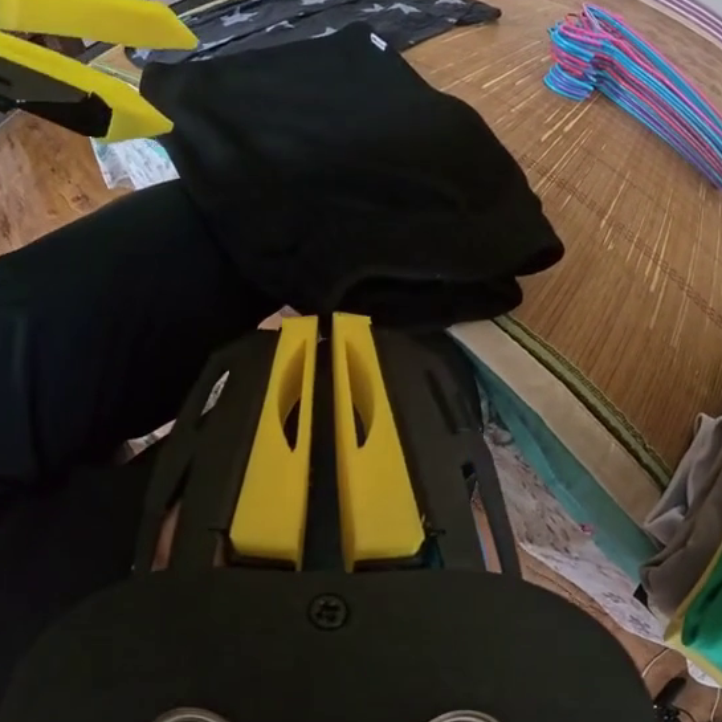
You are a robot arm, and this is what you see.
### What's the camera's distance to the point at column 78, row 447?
Around 7.0 inches.

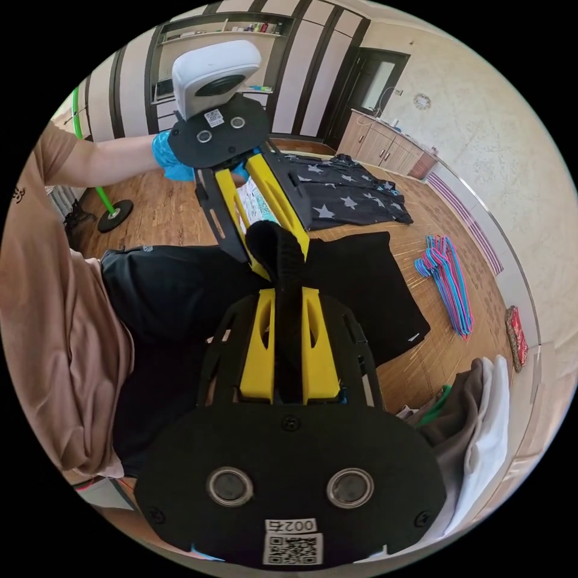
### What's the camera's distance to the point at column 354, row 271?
Around 12.6 inches.

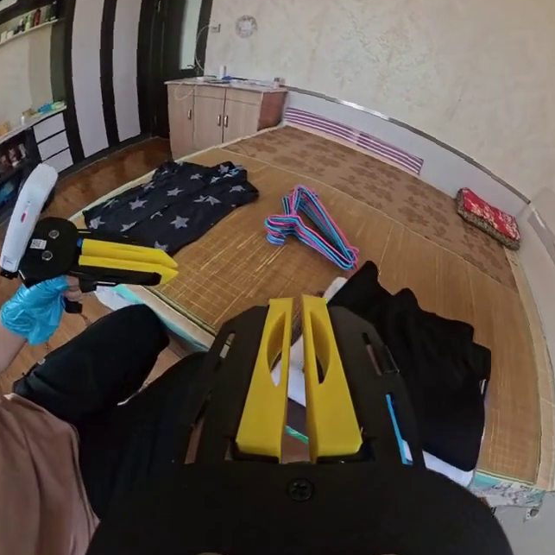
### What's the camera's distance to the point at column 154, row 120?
Around 95.6 inches.

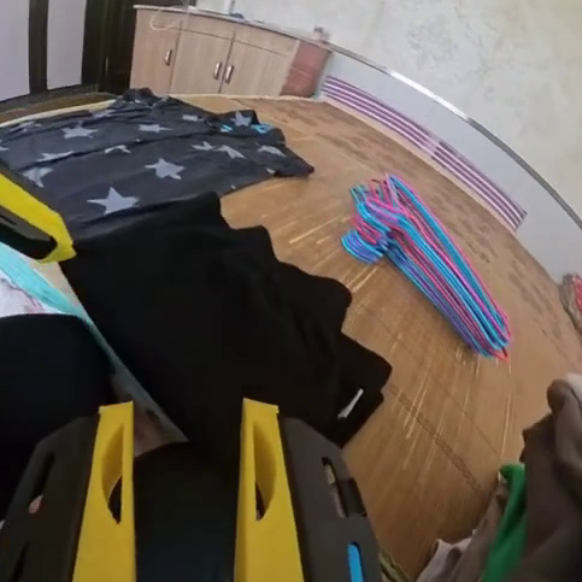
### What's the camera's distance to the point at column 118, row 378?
Around 9.6 inches.

